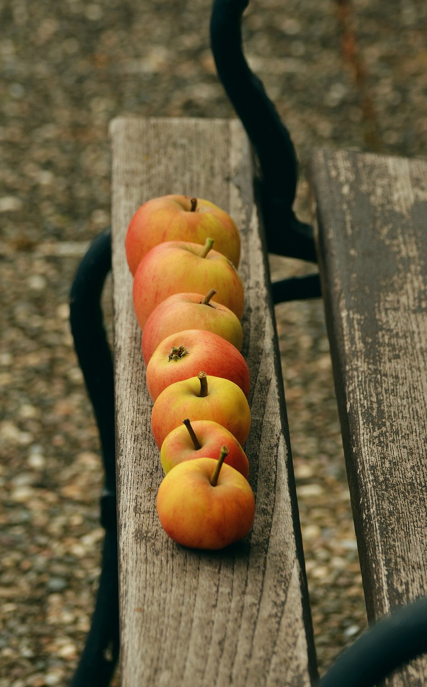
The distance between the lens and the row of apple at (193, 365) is sixty-nine centimetres.
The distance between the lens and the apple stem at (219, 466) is sixty-two centimetres.
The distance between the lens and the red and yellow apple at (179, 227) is eighty-one centimetres.
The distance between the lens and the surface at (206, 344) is seventy centimetres.
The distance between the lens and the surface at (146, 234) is eighty-two centimetres.
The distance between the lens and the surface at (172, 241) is eighty centimetres.
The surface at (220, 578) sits sixty-two centimetres from the camera.
